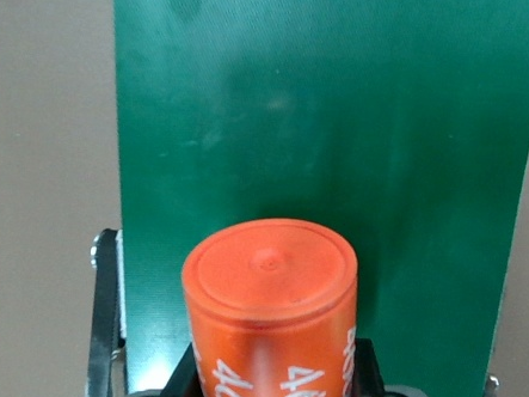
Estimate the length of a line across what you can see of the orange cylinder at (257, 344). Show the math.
True size ≈ 4.3 cm
Opposite edges: (194, 344), (354, 344)
Size in pixels = 354 - 194 = 160 px
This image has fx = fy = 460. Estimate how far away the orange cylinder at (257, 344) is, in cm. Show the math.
Depth = focal length * true size / size in pixels = 460 * 4.3 / 160 = 12.4 cm
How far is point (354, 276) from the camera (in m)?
0.122
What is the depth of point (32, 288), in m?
0.261
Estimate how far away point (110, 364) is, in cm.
20.6
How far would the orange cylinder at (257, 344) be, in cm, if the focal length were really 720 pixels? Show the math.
Depth = focal length * true size / size in pixels = 720 * 4.3 / 160 = 19.4 cm
